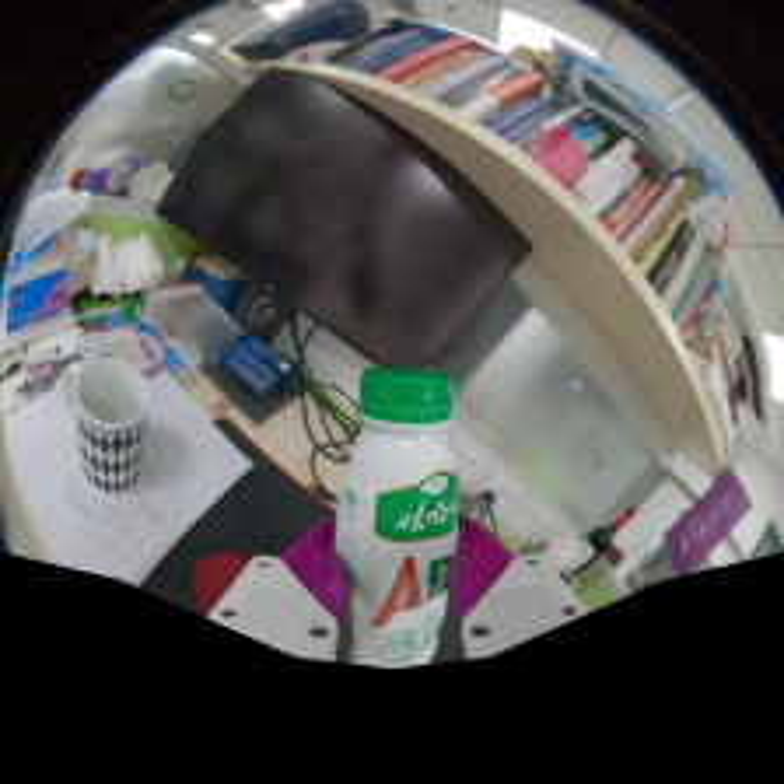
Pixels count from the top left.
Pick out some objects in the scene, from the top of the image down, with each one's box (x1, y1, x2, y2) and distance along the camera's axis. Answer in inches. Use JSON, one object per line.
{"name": "black computer monitor", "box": [158, 70, 528, 368], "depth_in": 14.5}
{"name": "blue snack package", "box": [220, 336, 298, 399], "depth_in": 18.2}
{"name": "pink mesh object", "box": [452, 518, 514, 623], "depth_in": 3.7}
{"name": "pink mesh object", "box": [280, 522, 346, 620], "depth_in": 3.9}

